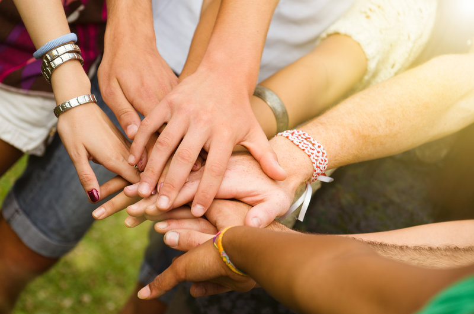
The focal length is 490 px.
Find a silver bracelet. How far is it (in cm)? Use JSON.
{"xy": [274, 106], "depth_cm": 60.5}
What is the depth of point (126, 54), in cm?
57.0
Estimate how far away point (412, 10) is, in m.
0.653
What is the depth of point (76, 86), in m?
0.545
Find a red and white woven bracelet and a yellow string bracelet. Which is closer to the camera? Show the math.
Red and white woven bracelet: pixel (310, 151), depth ≈ 57.6 cm
Yellow string bracelet: pixel (223, 252), depth ≈ 43.7 cm
Depths: 43.7 < 57.6
Closer: yellow string bracelet
